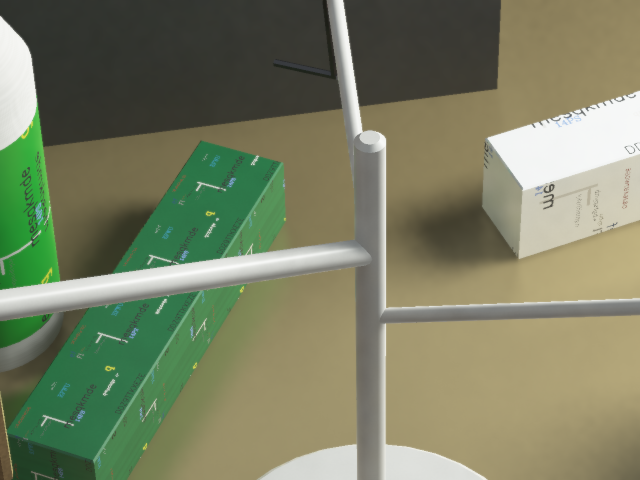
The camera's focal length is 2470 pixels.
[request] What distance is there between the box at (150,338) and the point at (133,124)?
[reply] 17.6 centimeters.
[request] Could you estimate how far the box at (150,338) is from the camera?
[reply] 104.7 centimeters.
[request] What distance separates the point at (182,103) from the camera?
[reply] 118.8 centimeters.
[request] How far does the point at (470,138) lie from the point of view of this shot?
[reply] 119.1 centimeters.
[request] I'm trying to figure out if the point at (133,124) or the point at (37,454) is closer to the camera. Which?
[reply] The point at (37,454).
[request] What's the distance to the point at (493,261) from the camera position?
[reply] 113.1 centimeters.
